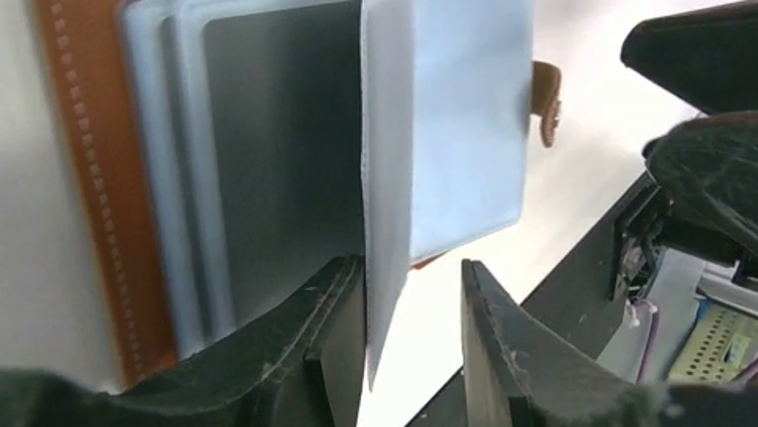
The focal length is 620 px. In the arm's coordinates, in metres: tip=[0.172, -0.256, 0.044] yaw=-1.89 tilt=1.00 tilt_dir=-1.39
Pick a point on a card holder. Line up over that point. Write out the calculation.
Card holder: pixel (234, 49)
Going straight down, the gripper lands at: (323, 226)
Gap right in the image ≈ -0.020 m
Gap up in the image ≈ 0.052 m
Image right, in the arm's axes = (cos(yaw), sin(yaw)) = (cos(-1.89), sin(-1.89)) = (-0.314, -0.949)
Image up, in the arm's axes = (-sin(yaw), cos(yaw)) = (0.949, -0.314)
Move = gap right · image right + gap up · image up = -0.020 · (-0.314, -0.949) + 0.052 · (0.949, -0.314) = (0.056, 0.003) m
Goal = tip + move = (0.172, -0.256) + (0.056, 0.003) = (0.228, -0.253) m
Distance to move = √(0.056² + 0.003²) = 0.056 m
Lined up already (within 0.02 m)? 0.056 ≥ 0.02, so no
